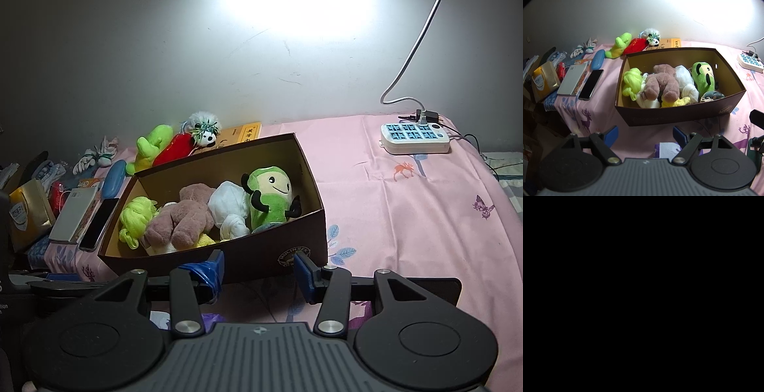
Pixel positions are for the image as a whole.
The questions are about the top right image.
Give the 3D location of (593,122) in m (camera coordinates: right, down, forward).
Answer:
(-0.211, 0.087, 0.397)

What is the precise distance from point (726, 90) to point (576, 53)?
88.2 centimetres

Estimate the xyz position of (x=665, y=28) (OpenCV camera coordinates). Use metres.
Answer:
(0.099, -0.405, 0.533)

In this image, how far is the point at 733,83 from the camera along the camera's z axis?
0.245 meters

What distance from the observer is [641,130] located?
11.93 inches

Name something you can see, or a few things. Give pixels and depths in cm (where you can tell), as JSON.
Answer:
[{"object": "yellow book", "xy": [671, 43], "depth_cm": 53.8}, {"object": "yellow packet", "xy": [543, 81]}, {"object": "grey notebook", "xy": [572, 79], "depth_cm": 51.1}, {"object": "blue case", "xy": [598, 61], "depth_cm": 51.4}, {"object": "red plush", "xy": [636, 45], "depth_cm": 51.1}, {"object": "lime-green plush", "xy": [619, 46], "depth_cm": 50.1}]

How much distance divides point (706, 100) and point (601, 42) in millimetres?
746

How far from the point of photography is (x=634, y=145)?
0.916 feet

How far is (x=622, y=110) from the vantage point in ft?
0.754

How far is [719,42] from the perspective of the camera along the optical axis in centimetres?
50.3

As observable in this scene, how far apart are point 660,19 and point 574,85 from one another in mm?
578

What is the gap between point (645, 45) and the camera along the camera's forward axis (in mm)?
534

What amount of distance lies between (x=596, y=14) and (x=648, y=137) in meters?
0.738

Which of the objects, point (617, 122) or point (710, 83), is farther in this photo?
point (617, 122)

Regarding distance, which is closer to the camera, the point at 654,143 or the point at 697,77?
the point at 654,143

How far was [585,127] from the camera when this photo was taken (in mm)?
416

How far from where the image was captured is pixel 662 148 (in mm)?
197

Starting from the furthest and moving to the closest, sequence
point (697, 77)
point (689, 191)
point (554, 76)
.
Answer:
1. point (554, 76)
2. point (697, 77)
3. point (689, 191)
